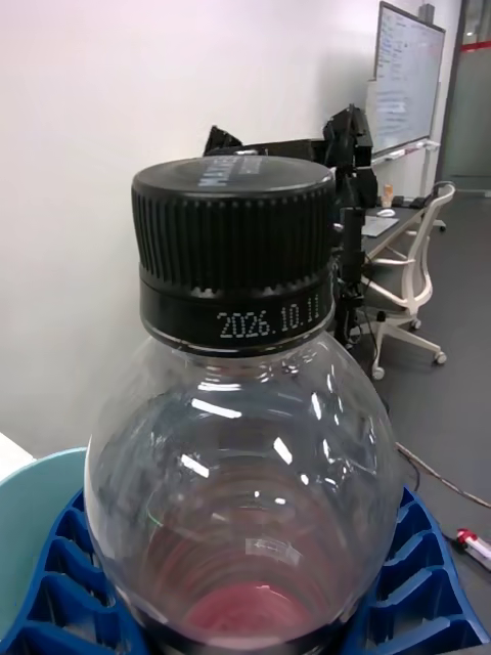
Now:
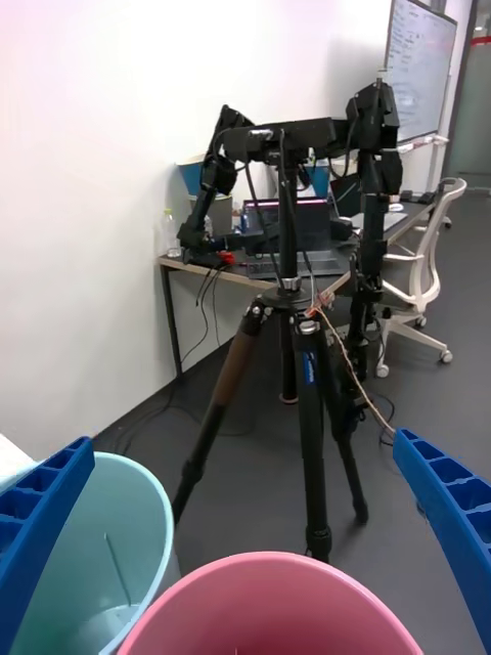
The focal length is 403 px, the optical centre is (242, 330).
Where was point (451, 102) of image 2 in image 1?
[443, 107]
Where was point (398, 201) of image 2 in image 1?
[389, 206]
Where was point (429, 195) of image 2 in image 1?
[420, 200]
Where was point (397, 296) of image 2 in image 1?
[390, 299]
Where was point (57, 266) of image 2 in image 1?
[58, 277]
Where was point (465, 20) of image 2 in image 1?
[455, 28]
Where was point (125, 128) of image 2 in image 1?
[121, 142]
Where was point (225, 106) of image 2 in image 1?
[214, 127]
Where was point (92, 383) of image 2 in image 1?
[93, 390]
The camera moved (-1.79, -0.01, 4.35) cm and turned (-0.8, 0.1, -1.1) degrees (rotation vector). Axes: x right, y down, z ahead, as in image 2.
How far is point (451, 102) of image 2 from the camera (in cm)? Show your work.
Same point in image 1: (443, 107)
Lens distortion: small
Without the rotation = (443, 107) rotated by (0.8, -0.1, 1.1) degrees = (448, 104)
Parallax in x = 448 - 451 = -3 px, too small to triangulate
Depth ≈ 514.4 cm
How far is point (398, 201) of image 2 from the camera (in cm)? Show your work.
Same point in image 1: (389, 206)
Lens distortion: small
Without the rotation = (389, 206) rotated by (0.8, -0.1, 1.1) degrees = (391, 203)
Parallax in x = 391 - 398 = -7 px, too small to triangulate
Depth ≈ 242.4 cm
